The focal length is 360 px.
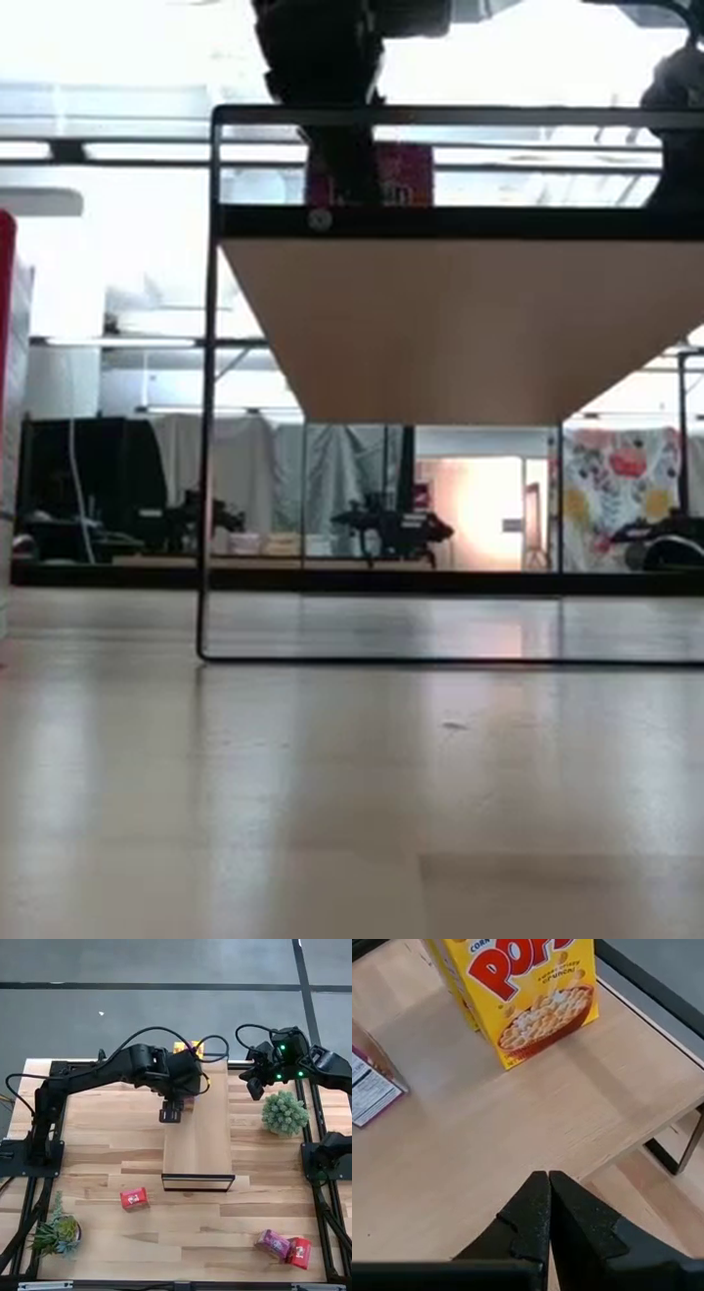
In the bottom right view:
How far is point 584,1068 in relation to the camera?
23.0 cm

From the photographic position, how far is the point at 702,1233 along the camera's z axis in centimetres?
30.7

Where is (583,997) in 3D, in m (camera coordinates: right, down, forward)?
(0.033, -0.072, 0.224)

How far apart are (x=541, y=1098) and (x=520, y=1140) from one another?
0.097 feet

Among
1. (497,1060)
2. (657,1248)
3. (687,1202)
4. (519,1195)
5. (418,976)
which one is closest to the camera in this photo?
(657,1248)

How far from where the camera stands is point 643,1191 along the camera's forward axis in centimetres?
33.2

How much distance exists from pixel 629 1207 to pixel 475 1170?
0.177 metres

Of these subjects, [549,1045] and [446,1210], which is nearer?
[446,1210]

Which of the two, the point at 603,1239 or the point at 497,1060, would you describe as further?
the point at 497,1060

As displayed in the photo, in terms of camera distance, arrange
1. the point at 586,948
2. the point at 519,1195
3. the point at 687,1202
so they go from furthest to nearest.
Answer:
1. the point at 687,1202
2. the point at 586,948
3. the point at 519,1195

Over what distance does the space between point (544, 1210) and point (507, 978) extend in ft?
0.465

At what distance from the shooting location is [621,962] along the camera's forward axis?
0.713ft

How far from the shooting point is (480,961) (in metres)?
0.172

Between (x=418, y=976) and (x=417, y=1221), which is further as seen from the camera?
(x=418, y=976)

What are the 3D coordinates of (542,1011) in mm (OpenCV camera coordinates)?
(8, -61, 214)

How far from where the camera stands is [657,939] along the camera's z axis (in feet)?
5.510

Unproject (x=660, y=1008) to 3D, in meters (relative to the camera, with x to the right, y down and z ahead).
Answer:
(0.076, -0.061, 0.212)

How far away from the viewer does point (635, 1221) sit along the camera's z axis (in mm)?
322

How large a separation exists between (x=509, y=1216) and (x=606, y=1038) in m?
0.186

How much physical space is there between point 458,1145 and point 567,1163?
68mm

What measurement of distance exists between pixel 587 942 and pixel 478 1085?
0.107m

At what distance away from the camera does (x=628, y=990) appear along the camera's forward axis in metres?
0.252

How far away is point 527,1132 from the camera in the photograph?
8.52 inches
